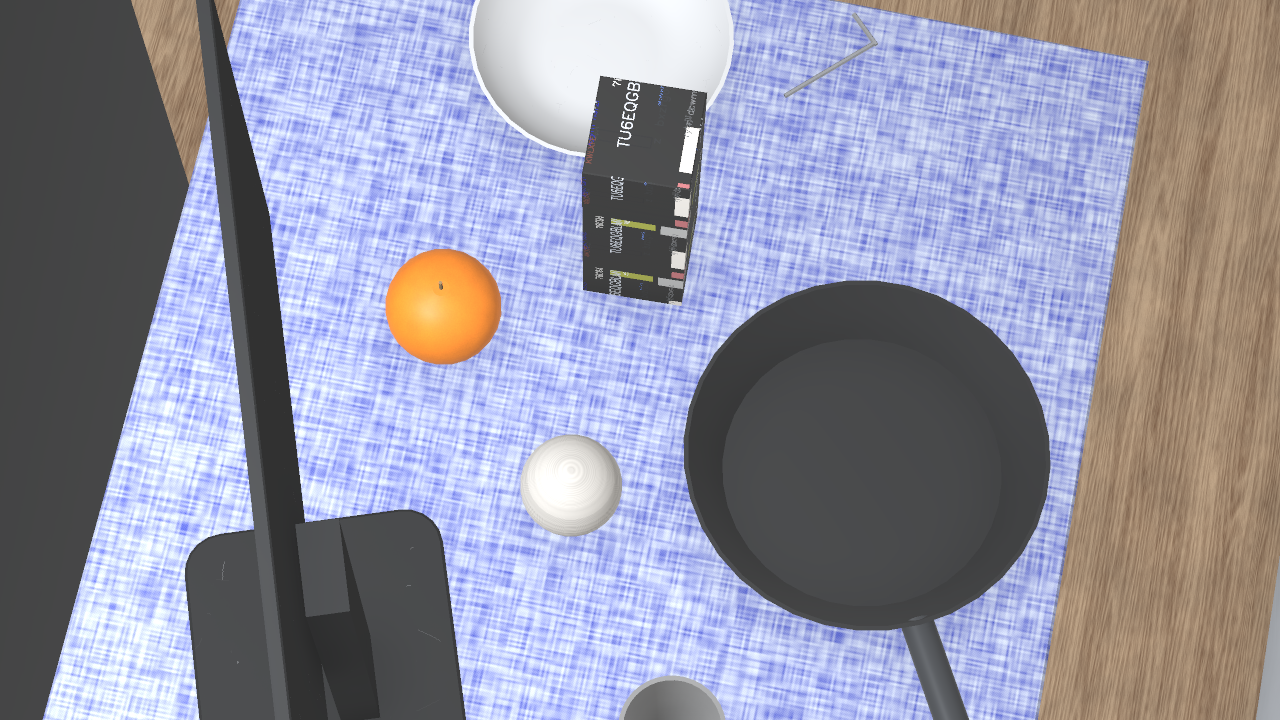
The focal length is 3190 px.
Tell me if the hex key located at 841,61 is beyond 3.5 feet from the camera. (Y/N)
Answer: Y
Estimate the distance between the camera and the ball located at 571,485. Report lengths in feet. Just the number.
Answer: 6.7
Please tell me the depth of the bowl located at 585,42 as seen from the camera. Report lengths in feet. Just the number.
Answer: 7.3
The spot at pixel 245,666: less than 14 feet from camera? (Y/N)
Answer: Y
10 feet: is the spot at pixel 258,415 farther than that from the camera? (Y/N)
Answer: N
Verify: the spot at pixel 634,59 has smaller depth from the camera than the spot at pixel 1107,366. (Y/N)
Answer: Y
